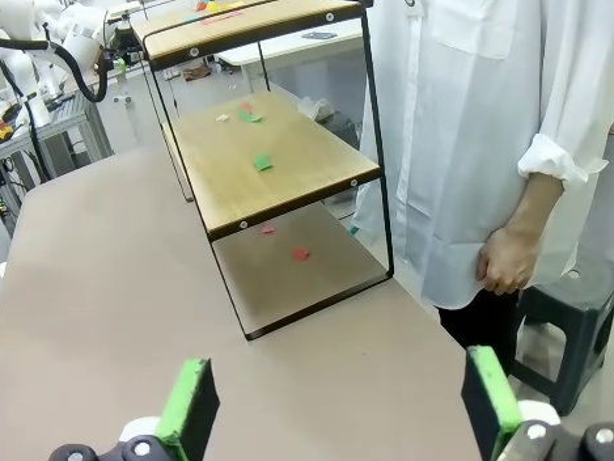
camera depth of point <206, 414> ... 13.0 cm.
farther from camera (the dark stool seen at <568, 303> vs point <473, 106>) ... The dark stool seen at <568, 303>.
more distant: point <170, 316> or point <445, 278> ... Point <445, 278>.
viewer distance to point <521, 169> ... 61.2 cm.
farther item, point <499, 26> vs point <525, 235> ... Point <525, 235>.
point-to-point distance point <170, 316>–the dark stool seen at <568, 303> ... 90.3 cm.
